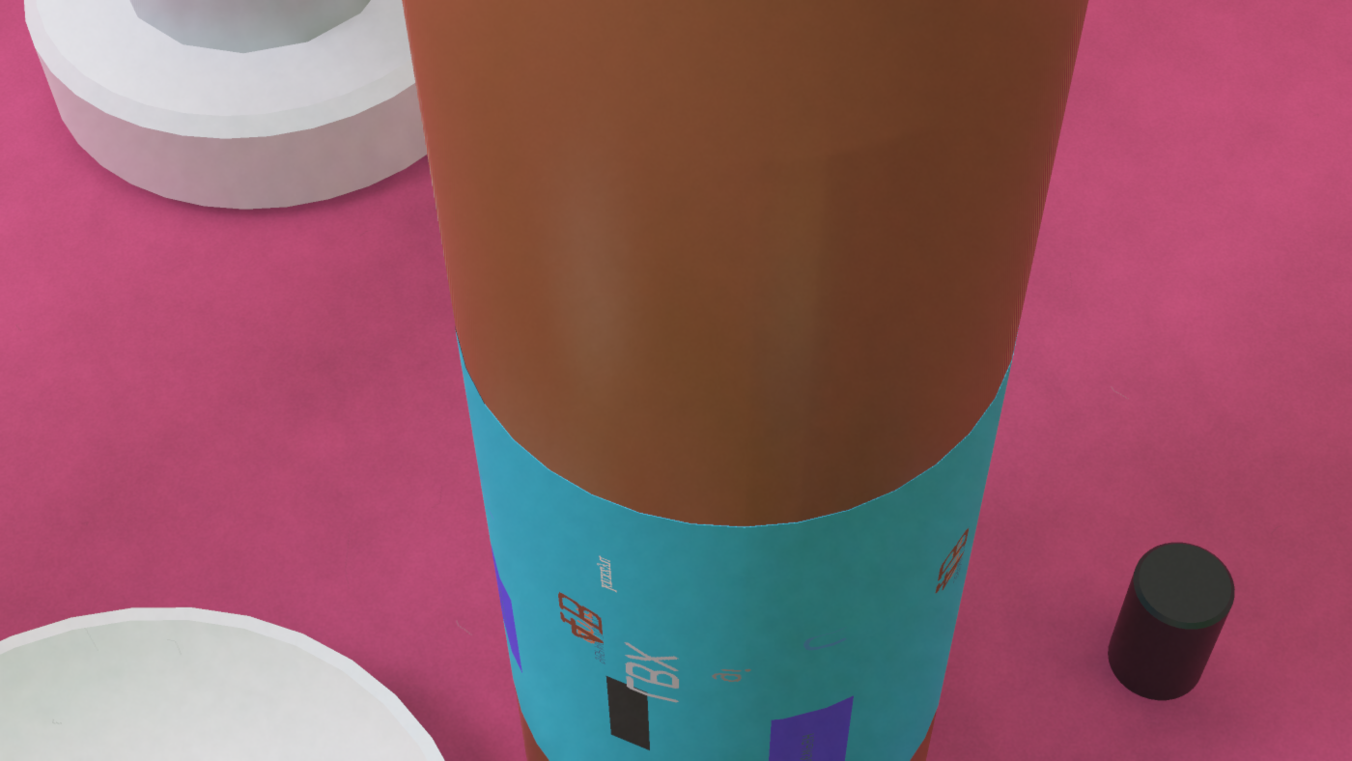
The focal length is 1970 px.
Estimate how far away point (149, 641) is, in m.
0.417
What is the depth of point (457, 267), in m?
0.274
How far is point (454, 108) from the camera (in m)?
0.239
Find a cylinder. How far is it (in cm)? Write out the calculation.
Pixel: (1170, 620)
Edges: (1124, 601), (1216, 641)
Size in pixels = sqrt((1216 - 1124)^2 + (641 - 601)^2) = 100 px
Physical size ≈ 2.1 cm
Depth = focal length * physical size / size in pixels = 1970 * 2.1 / 100 = 41.4 cm
